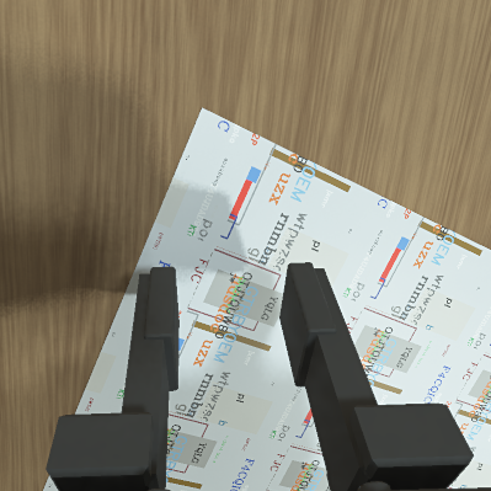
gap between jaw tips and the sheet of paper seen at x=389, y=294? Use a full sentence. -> From the fingertips, the distance to the sheet of paper seen at x=389, y=294 comes to 73 mm.
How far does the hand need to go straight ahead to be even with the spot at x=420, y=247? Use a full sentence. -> The remaining forward travel before the fingers are even with the spot at x=420, y=247 is 31 mm.
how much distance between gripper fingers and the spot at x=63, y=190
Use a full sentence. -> Measured from the fingertips, the spot at x=63, y=190 is 60 mm away.
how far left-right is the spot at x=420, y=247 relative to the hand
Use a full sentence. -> I need to move sideways to line up with the spot at x=420, y=247, and the move is 75 mm right.
